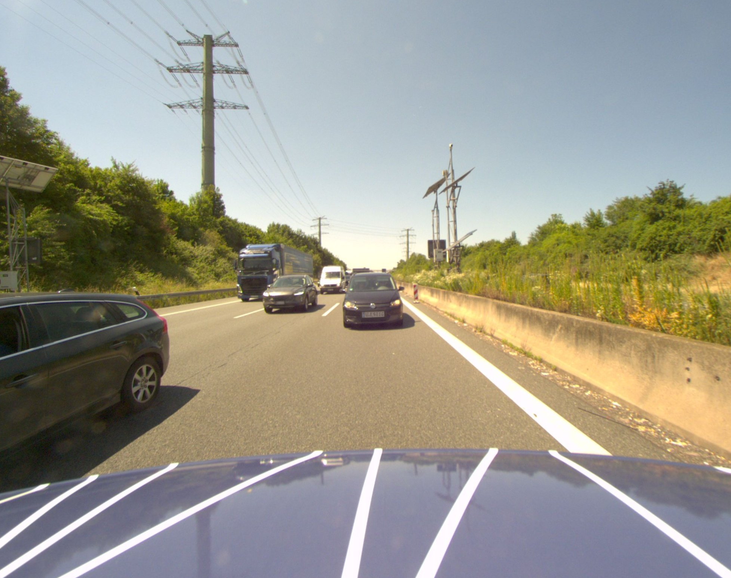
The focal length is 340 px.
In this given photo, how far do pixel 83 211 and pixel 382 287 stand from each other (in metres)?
23.7

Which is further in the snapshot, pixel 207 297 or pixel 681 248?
pixel 681 248

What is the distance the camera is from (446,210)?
15.9m

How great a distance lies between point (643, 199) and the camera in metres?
35.5

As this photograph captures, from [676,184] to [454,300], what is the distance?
3542 cm

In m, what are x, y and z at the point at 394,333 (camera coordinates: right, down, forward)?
(0.83, 1.24, 9.65)

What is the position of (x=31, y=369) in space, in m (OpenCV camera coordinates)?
(-2.78, 0.67, 2.99)

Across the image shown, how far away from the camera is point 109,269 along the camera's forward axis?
23716 millimetres

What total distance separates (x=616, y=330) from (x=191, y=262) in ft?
125

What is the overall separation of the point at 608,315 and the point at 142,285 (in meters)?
27.5

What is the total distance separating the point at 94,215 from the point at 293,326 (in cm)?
2136

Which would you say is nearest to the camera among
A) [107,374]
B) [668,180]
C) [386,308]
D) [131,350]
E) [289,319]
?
[107,374]

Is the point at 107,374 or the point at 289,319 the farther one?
the point at 289,319

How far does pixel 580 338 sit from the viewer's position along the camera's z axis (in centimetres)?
463

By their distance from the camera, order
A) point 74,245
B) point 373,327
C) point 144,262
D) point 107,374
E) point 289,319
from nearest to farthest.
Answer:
point 107,374 → point 373,327 → point 289,319 → point 74,245 → point 144,262

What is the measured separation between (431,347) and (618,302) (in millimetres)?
3588

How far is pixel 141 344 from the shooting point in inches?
166

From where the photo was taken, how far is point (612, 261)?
35.6m

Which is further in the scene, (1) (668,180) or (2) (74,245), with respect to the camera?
(1) (668,180)

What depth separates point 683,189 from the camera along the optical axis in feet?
104

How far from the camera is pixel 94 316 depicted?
153 inches

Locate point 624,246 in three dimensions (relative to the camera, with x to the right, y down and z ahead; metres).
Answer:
(28.97, -4.74, 36.78)

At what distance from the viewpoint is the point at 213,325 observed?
12.6 meters
